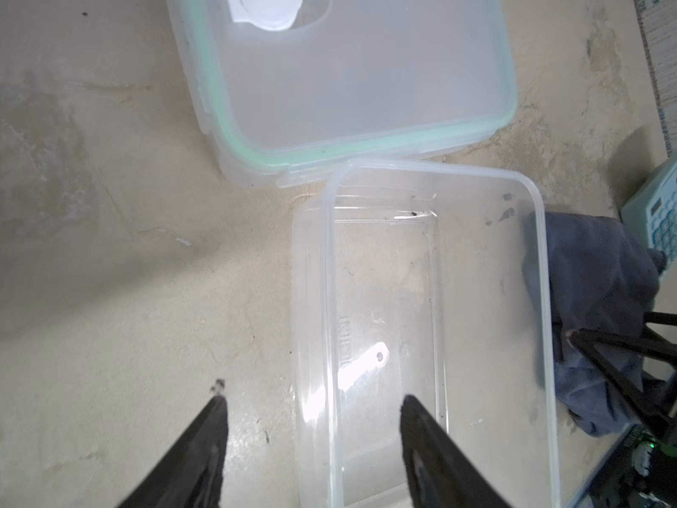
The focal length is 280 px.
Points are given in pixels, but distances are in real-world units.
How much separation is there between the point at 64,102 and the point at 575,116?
1.580 ft

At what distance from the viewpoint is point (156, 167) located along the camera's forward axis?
0.162 meters

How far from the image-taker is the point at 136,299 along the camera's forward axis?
0.157 meters

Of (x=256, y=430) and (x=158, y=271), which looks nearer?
(x=158, y=271)

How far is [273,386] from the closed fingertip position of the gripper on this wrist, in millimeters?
106

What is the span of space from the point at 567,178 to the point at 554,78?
0.106m

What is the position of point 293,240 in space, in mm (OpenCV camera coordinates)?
(-33, -9, 196)

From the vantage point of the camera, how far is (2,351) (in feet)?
0.433

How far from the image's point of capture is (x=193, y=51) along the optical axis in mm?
97

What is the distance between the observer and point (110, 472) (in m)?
0.151

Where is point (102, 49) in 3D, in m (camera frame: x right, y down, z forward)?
(-0.136, -0.111, 0.150)

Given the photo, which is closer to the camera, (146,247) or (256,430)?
(146,247)

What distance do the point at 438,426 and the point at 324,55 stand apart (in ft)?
0.443

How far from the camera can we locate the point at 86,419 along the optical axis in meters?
0.147

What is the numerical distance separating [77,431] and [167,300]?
3.04 inches

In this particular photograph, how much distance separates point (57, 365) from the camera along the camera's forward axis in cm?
14.1

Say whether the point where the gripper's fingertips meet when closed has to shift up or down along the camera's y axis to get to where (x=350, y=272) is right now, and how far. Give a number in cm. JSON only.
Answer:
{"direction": "up", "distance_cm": 3.6}

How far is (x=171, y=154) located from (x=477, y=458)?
1.101 feet

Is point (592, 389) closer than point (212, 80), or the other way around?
point (212, 80)

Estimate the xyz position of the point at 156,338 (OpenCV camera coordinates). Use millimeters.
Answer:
(-108, 46, 161)

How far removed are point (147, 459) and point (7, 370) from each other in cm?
8.4

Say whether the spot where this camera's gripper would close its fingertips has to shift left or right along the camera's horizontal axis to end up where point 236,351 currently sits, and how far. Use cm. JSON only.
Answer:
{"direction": "left", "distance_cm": 5.9}

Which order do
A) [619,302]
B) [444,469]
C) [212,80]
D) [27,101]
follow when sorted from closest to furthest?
[444,469] < [212,80] < [27,101] < [619,302]

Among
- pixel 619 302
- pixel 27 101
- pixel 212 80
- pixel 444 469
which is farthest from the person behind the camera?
pixel 619 302

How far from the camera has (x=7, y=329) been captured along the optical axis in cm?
13.3

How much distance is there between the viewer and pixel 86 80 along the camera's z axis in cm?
14.7

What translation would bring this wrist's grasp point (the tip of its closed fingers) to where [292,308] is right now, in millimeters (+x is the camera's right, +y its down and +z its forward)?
(-25, -13, 100)
